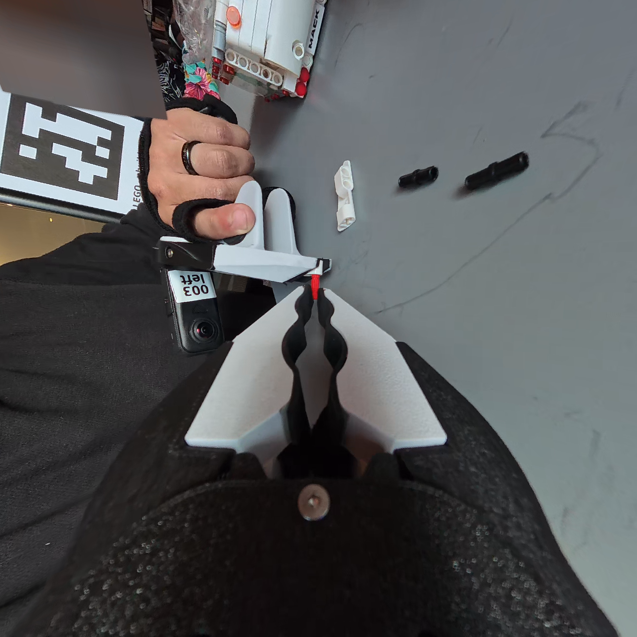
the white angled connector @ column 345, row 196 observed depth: 14.8 centimetres
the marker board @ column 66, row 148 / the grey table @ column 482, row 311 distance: 69.0 centimetres
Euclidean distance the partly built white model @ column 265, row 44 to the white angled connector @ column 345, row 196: 11.8 centimetres
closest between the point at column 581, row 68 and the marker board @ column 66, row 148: the point at column 581, row 68
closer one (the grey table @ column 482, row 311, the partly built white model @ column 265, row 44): the grey table
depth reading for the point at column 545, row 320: 7.3 centimetres
